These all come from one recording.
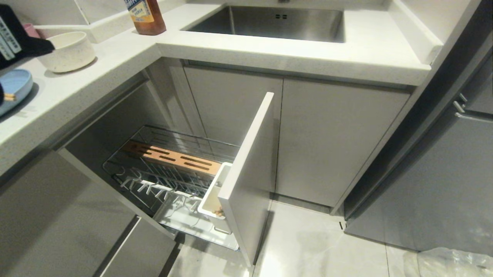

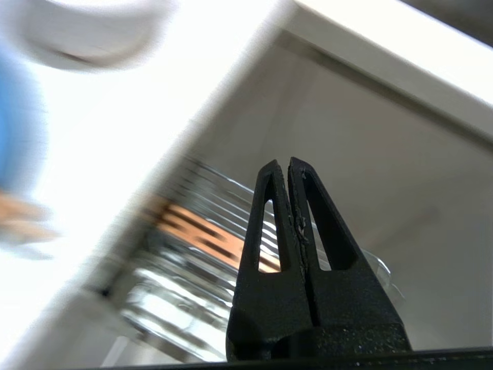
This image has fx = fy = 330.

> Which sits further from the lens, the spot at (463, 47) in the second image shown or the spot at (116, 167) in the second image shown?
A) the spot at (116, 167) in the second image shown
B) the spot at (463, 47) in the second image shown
B
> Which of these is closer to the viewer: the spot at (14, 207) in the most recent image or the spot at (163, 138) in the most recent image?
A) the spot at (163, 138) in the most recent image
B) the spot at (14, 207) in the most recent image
B
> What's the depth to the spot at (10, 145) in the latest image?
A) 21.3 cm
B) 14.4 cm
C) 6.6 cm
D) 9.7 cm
A
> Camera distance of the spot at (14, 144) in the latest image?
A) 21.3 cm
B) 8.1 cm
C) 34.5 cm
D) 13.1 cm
A
